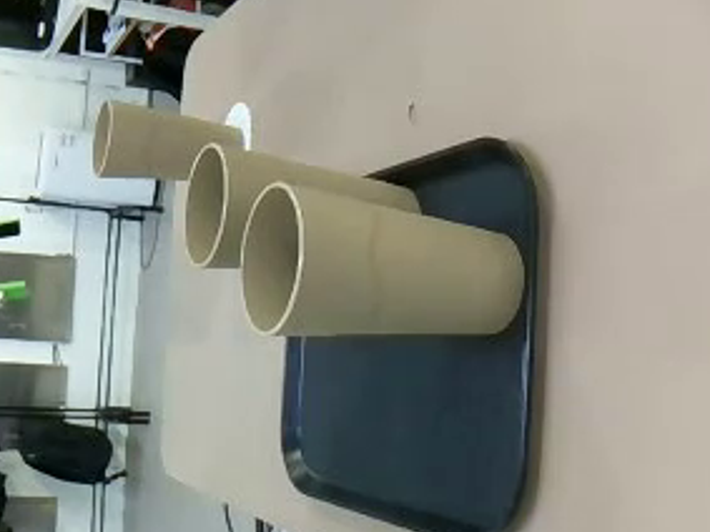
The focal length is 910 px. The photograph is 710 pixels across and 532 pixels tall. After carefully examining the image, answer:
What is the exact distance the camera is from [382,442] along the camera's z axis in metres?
0.684

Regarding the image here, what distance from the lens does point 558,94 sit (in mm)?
548

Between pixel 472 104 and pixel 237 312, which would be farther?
pixel 237 312

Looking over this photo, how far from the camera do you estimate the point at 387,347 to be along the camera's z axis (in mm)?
694

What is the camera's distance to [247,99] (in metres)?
1.008

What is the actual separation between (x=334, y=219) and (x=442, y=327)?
0.104 metres

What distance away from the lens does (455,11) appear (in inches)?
25.91

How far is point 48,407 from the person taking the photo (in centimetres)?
424.6

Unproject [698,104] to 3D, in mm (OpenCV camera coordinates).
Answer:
(179, -87, 447)

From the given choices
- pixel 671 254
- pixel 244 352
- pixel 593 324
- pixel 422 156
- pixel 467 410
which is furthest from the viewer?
pixel 244 352

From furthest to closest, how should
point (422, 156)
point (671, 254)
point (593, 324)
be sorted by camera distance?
1. point (422, 156)
2. point (593, 324)
3. point (671, 254)

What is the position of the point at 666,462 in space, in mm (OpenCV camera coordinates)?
(161, 97, 439)

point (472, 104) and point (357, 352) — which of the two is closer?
point (472, 104)

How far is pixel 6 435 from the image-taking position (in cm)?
390.9

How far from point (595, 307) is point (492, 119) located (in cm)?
16.7

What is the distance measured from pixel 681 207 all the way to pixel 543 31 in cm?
17.3

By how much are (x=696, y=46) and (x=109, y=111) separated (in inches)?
25.90

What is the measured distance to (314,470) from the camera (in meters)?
0.778

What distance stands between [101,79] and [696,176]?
4312 millimetres

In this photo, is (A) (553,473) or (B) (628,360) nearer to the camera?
(B) (628,360)

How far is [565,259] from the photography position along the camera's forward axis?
1.739 ft

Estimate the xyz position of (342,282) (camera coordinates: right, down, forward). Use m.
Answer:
(-0.007, 0.009, 0.486)

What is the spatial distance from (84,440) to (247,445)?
333.6 cm
